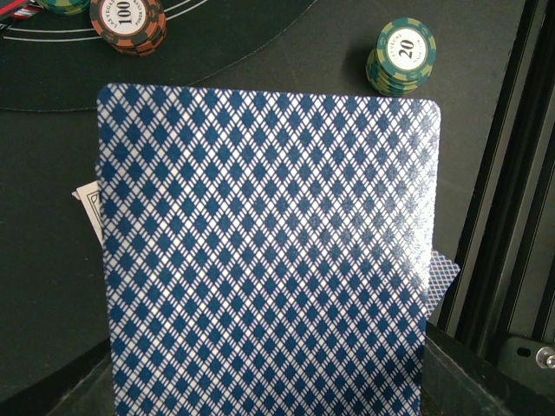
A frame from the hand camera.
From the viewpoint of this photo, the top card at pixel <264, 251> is 0.065 m away.
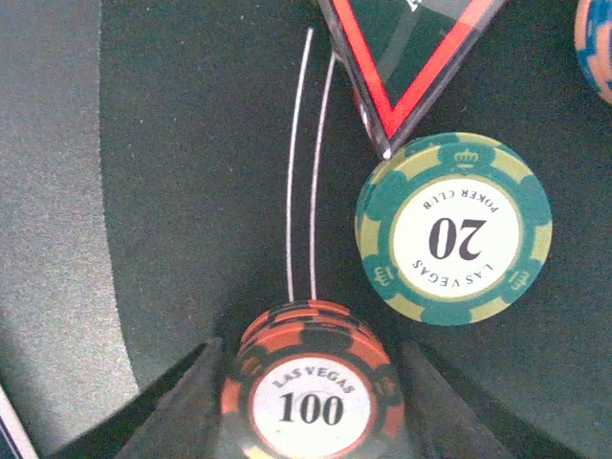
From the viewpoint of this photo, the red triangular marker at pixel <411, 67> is 0.070 m away.
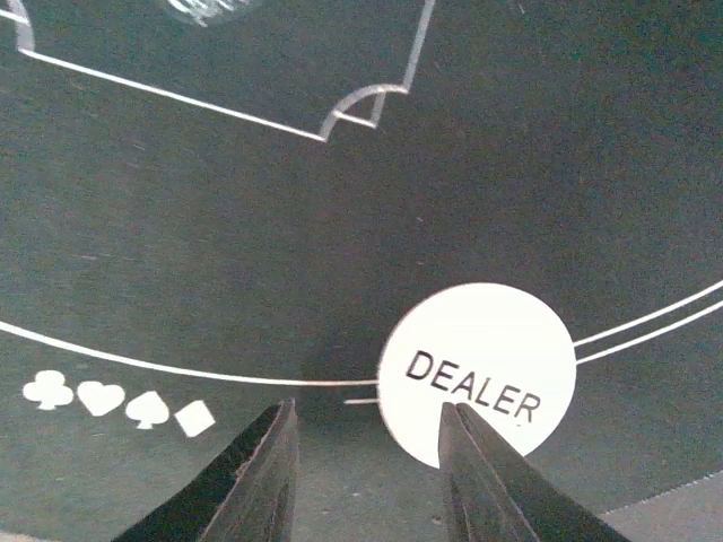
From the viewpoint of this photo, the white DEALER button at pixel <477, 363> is 0.104 m away.
